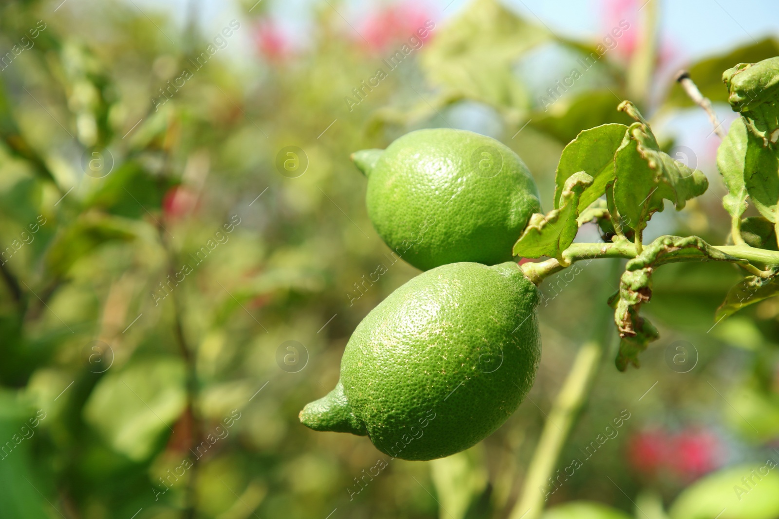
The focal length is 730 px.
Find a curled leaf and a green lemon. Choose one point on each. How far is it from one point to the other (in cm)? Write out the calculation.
Curled leaf: pixel (650, 174), depth ≈ 22.5 cm
Green lemon: pixel (438, 362), depth ≈ 23.1 cm
Gap across the image ≈ 8.8 cm
Depth gap = 23.1 − 22.5 = 0.6 cm
Total distance = √(gap across the image² + depth gap²) = √(8.8² + 0.6²) = 8.8 cm
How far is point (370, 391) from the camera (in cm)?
23.8
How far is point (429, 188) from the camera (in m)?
0.260
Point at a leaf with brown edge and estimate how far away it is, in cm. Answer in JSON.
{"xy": [632, 316], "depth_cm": 22.7}
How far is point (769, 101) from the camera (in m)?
0.231
